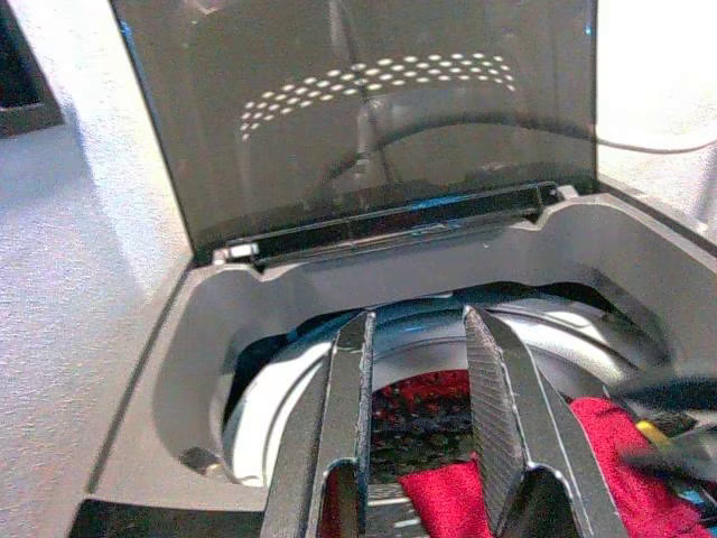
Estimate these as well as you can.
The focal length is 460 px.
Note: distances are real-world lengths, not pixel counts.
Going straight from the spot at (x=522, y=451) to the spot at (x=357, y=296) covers 17.0 inches.
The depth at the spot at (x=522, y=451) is 2.7 inches.
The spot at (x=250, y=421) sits 17.4 inches from the camera.
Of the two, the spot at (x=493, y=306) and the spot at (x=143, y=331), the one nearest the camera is the spot at (x=143, y=331).
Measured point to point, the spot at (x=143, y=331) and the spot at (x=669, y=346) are 17.0 inches apart.
